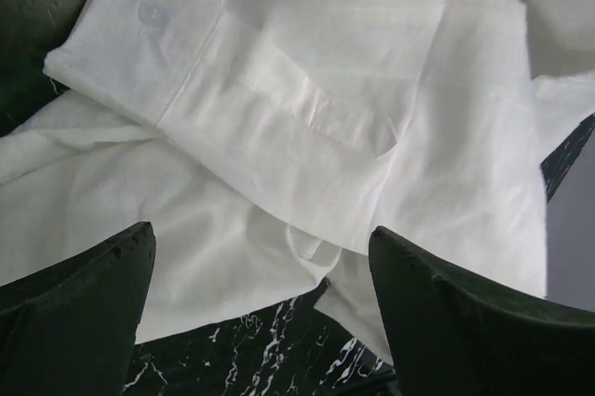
Nudging the small button at (151, 14) so it sits further from the image's vertical centre line means moving it which way, right or left?
A: left
B: right
A: left
After a left-right mirror of this image, would the small button at (151, 14) sit in the left or right half?
A: right
B: left
A: right
